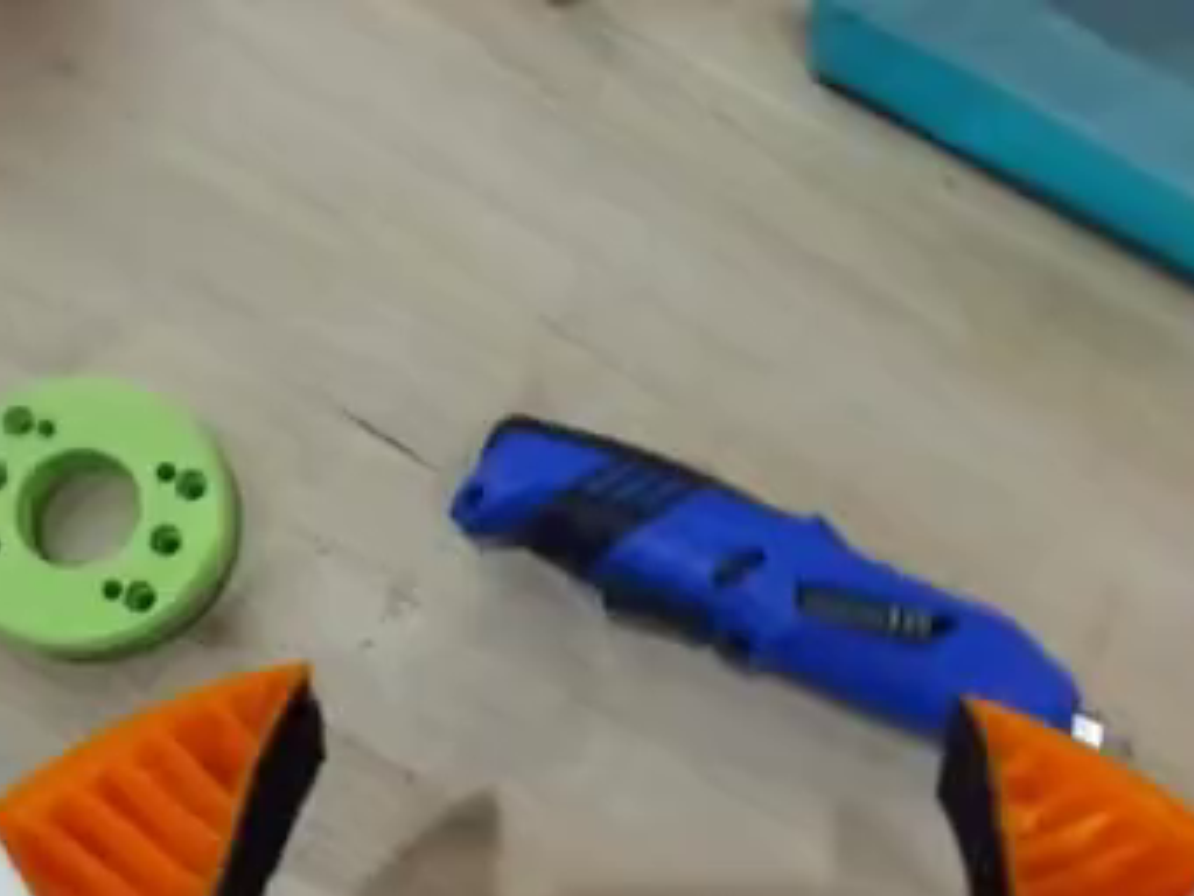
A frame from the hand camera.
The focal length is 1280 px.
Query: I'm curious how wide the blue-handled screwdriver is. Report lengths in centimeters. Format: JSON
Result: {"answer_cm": 5.1}
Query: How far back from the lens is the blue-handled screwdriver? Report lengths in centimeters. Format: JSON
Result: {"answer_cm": 38.8}
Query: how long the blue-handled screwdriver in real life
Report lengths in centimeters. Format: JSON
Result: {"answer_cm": 20.6}
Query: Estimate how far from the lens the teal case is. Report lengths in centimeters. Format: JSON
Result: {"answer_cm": 43.7}
